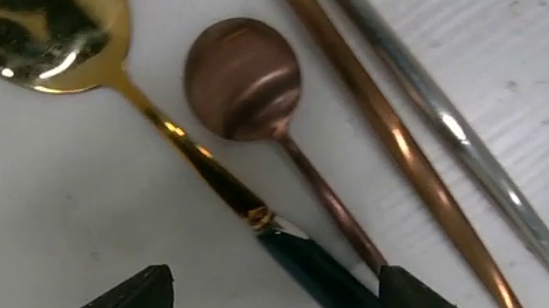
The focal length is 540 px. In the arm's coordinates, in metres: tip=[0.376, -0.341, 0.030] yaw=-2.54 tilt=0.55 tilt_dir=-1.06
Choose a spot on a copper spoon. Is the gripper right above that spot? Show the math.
Copper spoon: pixel (241, 66)
Where the gripper would land: (271, 262)
Error right in the image: about -0.006 m
Error up in the image: about 0.056 m
Image right, in the arm's axes = (cos(yaw), sin(yaw)) = (cos(-2.54), sin(-2.54)) = (-0.824, -0.566)
Image up, in the arm's axes = (-sin(yaw), cos(yaw)) = (0.566, -0.824)
Move = error right * image right + error up * image up = -0.006 * (-0.824, -0.566) + 0.056 * (0.566, -0.824) = (0.037, -0.043) m
New position = tip + move = (0.376, -0.341) + (0.037, -0.043) = (0.413, -0.384) m
Length of the move = sqrt(0.037^2 + (-0.043)^2) = 0.057 m
Lined up (within 0.02 m)? 0.057 >= 0.02, so no
